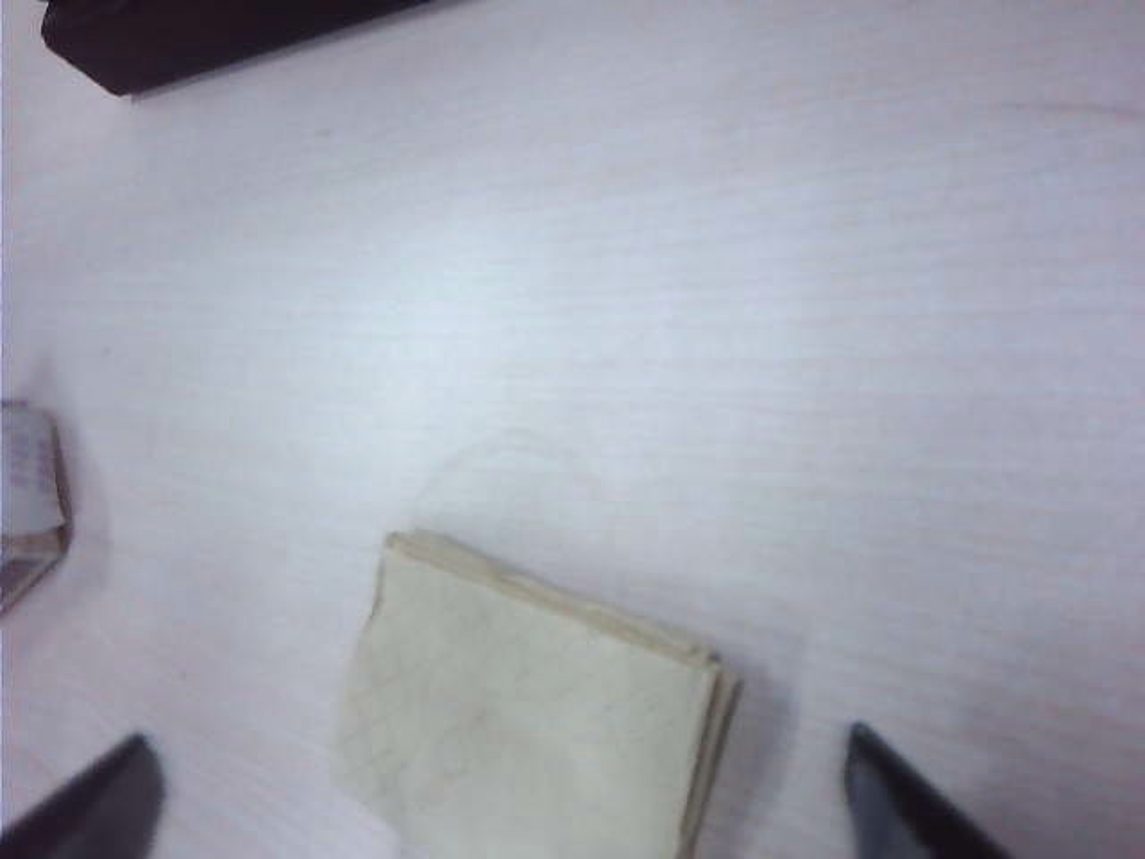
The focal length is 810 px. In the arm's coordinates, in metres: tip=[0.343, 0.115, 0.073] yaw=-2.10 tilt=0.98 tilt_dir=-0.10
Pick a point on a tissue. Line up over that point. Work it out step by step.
Tissue: at (539, 718)
Spot straight below the gripper: (650, 732)
Error right in the image ≈ -0.022 m
Error up in the image ≈ 0.001 m
Image right, in the arm's axes = (cos(yaw), sin(yaw)) = (cos(-2.10), sin(-2.10)) = (-0.505, -0.863)
Image up, in the arm's axes = (-sin(yaw), cos(yaw)) = (0.863, -0.505)
Move = error right × image right + error up × image up = -0.022 × (-0.505, -0.863) + 0.001 × (0.863, -0.505) = (0.012, 0.018) m
Target = tip + move = (0.343, 0.115) + (0.012, 0.018) = (0.355, 0.133) m
Distance to move = √(0.012² + 0.018²) = 0.022 m
Lined up before the move (within 0.02 m)? 0.022 ≥ 0.02, so no
